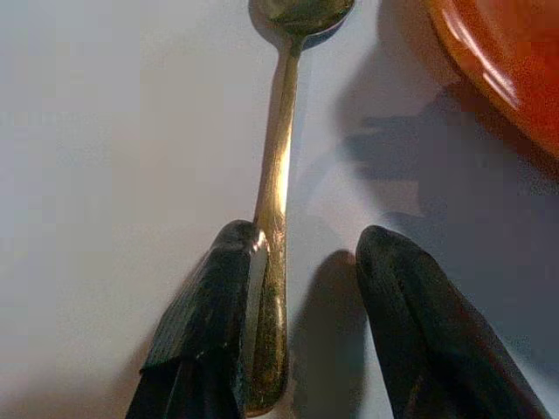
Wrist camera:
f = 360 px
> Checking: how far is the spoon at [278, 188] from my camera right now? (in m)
Roughly 0.111 meters.
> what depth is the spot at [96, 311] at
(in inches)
Roughly 4.1 inches from the viewpoint.
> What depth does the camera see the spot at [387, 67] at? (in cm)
Its depth is about 12.9 centimeters.
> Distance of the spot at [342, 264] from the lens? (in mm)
Somewhere near 106 millimeters.
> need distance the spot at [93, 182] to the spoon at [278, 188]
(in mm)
About 62 millimeters, straight-line.
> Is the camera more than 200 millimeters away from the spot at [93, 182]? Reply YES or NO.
NO
